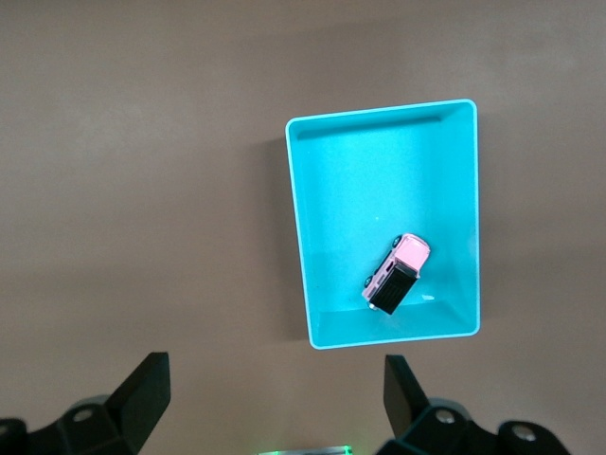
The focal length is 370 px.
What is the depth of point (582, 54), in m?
0.52
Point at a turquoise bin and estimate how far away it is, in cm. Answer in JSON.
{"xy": [377, 174], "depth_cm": 56.3}
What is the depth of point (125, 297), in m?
0.62
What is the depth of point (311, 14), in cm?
52.6
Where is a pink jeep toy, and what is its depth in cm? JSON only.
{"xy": [392, 280], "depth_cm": 53.9}
